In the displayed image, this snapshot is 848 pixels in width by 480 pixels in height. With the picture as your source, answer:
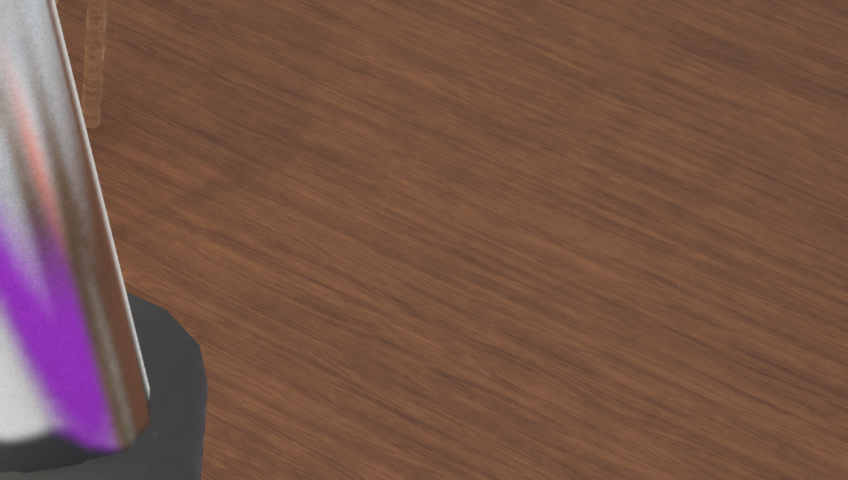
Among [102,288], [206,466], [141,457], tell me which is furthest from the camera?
[206,466]

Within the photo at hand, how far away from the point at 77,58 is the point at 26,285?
212.7cm

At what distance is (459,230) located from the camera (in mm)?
2296

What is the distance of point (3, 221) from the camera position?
378 mm

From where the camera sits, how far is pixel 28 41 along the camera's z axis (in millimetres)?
362

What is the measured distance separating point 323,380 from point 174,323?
1.504m

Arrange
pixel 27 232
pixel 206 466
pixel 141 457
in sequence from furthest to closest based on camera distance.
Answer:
pixel 206 466 > pixel 141 457 > pixel 27 232

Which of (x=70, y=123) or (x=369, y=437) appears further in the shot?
(x=369, y=437)

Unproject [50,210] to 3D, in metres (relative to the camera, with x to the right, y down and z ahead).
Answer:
(-0.096, -0.008, 0.387)

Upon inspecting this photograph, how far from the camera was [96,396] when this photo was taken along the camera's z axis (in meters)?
0.431

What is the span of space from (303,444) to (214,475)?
12.6 centimetres

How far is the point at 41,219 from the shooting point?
0.386 meters

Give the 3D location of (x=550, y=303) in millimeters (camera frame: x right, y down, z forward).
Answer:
(185, 93, 2207)

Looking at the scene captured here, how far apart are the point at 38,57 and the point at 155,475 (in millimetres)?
145

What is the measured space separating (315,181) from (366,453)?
0.550 meters

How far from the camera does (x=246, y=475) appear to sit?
1853 mm

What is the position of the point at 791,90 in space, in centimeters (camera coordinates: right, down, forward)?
(68.2, -27.7, 279.4)

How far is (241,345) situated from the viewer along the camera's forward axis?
6.633 ft

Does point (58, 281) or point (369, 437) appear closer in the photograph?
point (58, 281)

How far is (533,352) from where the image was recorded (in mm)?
2120

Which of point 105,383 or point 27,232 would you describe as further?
point 105,383

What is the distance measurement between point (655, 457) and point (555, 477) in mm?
153

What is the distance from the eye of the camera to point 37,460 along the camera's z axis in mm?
431
